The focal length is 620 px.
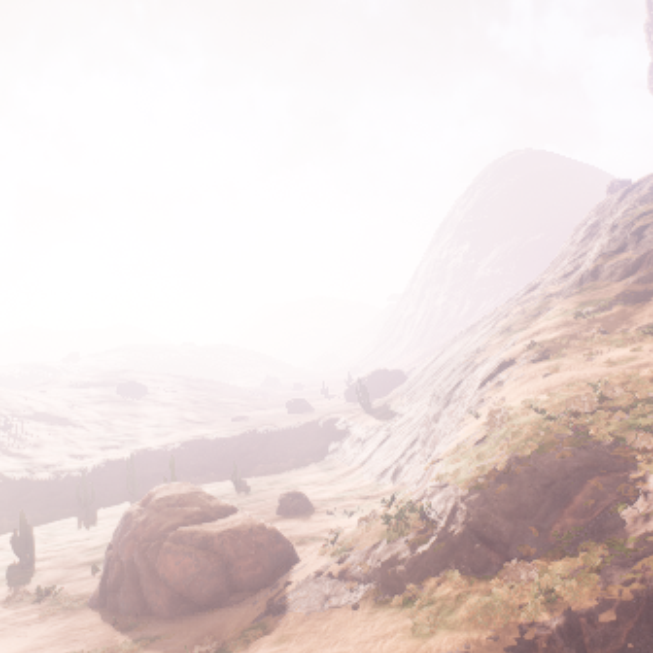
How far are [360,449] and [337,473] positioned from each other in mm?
3923

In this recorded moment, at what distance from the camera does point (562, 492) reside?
82.7ft

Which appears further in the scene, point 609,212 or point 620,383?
point 609,212

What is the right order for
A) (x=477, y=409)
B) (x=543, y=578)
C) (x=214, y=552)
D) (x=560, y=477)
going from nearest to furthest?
1. (x=543, y=578)
2. (x=560, y=477)
3. (x=214, y=552)
4. (x=477, y=409)

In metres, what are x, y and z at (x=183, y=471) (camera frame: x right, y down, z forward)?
(-16.56, 16.42, 75.70)

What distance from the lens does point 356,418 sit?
71574 millimetres

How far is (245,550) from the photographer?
99.4 ft

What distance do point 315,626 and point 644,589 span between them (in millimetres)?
11411

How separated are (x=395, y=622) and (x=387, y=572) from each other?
2.83 metres

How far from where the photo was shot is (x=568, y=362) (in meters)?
37.0

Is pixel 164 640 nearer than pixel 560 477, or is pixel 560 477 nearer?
pixel 560 477

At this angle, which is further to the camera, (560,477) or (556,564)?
(560,477)

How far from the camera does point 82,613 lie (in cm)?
3336

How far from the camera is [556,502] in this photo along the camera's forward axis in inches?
984

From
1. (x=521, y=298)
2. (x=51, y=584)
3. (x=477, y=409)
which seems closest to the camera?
(x=477, y=409)

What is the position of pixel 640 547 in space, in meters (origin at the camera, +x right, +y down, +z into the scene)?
(10.68, 7.33, 21.96)

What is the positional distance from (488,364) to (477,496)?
21259mm

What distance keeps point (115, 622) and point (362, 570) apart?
12328mm

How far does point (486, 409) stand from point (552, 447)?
8.44m

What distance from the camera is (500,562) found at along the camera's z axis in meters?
23.7

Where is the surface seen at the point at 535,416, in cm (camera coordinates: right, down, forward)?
(1000, 414, 3017)

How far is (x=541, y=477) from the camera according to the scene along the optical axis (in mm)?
26066

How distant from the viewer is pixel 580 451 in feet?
87.7
